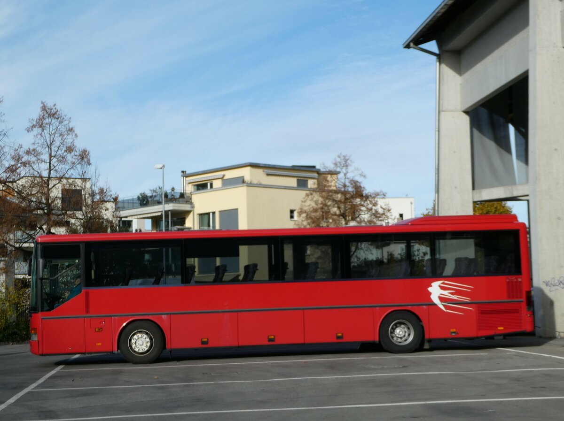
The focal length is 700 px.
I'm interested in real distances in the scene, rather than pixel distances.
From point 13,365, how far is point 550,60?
15.8m

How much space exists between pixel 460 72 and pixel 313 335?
47.2 ft

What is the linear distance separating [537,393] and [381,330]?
612cm

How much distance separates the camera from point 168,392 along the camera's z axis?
1098 cm

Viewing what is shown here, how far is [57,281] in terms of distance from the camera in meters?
15.4

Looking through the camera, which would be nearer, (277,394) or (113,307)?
(277,394)

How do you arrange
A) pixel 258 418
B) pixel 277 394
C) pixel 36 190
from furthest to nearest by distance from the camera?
pixel 36 190, pixel 277 394, pixel 258 418

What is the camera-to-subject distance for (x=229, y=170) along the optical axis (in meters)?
56.7

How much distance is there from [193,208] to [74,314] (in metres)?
38.8

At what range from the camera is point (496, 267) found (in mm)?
16172

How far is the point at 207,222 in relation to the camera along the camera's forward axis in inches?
2103

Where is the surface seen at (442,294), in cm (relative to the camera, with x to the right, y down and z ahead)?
(362, 190, 1591)

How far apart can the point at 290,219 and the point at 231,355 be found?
1397 inches

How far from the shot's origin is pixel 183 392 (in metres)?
11.0

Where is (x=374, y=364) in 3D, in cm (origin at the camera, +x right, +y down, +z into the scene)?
(182, 304, 1389)

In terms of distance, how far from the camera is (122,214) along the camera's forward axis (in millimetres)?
56000

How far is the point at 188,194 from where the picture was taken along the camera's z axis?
55.1 metres

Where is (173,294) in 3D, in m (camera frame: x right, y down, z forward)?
(-2.38, 1.86, 15.45)

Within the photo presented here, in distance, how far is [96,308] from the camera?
15.3 meters

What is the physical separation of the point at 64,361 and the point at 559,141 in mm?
14011

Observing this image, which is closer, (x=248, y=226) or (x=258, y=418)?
(x=258, y=418)

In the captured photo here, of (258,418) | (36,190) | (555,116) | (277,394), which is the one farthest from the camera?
(36,190)

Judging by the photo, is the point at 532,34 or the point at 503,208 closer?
the point at 532,34
